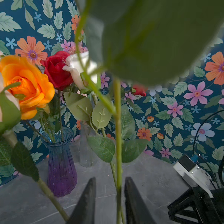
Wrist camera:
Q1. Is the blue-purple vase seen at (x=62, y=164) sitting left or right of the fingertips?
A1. left

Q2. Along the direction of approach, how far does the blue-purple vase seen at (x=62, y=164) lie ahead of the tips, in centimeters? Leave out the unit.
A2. 24.7

